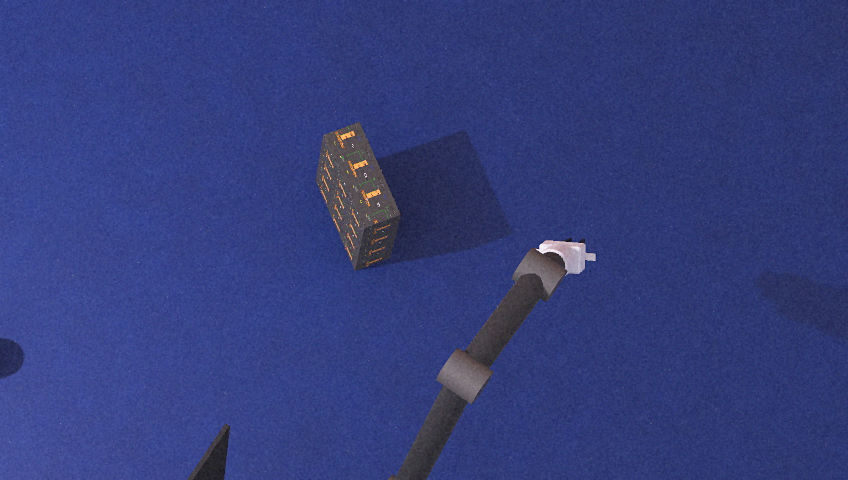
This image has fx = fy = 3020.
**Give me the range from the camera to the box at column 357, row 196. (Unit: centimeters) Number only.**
464

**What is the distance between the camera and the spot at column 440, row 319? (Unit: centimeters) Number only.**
480

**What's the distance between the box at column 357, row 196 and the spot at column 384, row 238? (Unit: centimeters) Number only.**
11

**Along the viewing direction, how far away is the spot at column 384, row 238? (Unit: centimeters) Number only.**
472

